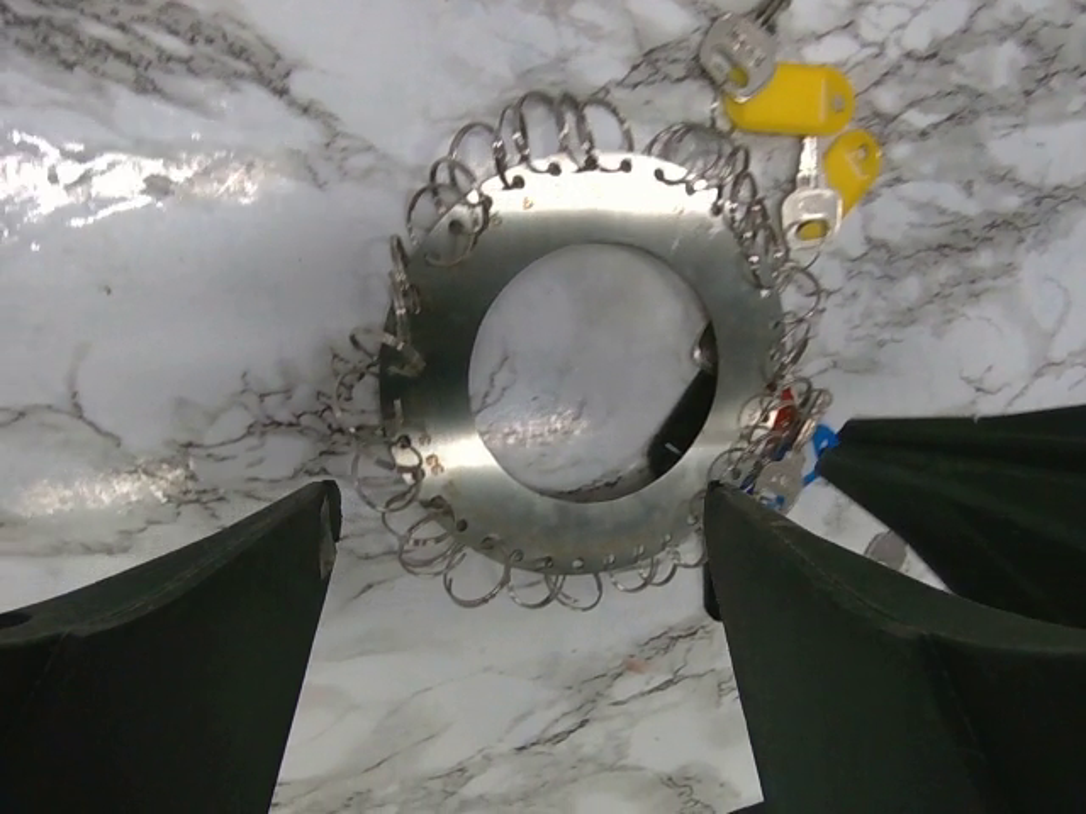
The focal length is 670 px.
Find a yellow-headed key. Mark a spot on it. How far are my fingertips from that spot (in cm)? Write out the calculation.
Where the fingertips would meet: at (519, 499), depth: about 14.9 cm
Yellow-headed key: at (808, 100), depth: about 22.0 cm
Ahead = object depth - fingertip depth = 22.0 - 14.9 = 7.1 cm
Right of the fingertips: about 9.4 cm
Down from the fingertips: about -12.4 cm
Total distance = sqrt(ahead^2 + right^2 + down^2) = sqrt(7.1^2 + 9.4^2 + (-12.4)^2) = 17.1 cm
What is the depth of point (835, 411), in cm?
26.5
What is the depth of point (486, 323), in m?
0.20
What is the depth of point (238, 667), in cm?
10.2
